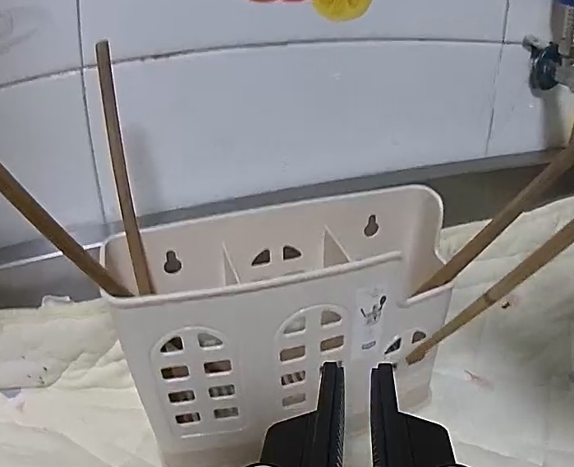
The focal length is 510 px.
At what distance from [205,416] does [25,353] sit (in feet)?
0.441

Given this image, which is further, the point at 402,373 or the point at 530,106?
the point at 530,106

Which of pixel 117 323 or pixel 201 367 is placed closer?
pixel 117 323

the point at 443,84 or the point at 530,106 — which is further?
the point at 530,106

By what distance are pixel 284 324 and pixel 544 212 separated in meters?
0.337

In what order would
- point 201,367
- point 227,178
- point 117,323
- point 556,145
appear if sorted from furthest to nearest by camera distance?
point 556,145 → point 227,178 → point 201,367 → point 117,323

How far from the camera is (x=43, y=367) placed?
30.9 centimetres

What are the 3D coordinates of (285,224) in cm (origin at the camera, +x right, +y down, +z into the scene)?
(-0.1, -0.5, 29.3)

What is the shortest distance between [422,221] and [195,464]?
210 mm

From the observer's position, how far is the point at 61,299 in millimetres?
310

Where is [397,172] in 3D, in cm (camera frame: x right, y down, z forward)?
(8.8, -5.0, 40.0)

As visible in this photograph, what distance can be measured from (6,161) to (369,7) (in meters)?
0.267

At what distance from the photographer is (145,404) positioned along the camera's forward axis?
0.847ft

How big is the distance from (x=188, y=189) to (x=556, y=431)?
0.312 meters

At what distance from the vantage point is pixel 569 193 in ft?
1.536

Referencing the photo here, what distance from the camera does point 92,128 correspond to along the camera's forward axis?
1.007 ft

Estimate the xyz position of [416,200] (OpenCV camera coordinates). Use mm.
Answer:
(81, -21, 310)

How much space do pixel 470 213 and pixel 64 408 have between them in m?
0.366

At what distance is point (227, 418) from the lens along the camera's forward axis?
0.272 meters

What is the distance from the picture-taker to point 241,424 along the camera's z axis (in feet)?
0.910

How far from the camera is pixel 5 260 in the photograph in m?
0.299

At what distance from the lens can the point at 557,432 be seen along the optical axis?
298mm

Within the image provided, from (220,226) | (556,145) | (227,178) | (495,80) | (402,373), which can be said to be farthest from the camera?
(556,145)
